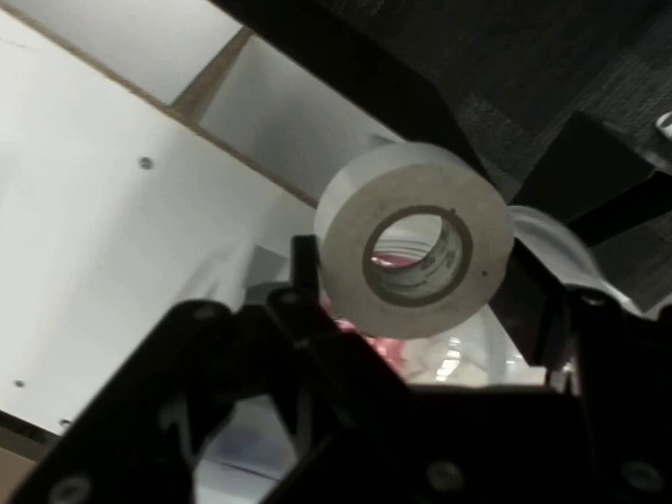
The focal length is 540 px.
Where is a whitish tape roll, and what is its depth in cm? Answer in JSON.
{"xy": [407, 180], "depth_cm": 14.9}
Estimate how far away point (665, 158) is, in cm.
110.3
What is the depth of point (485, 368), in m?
0.290
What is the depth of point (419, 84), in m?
0.954
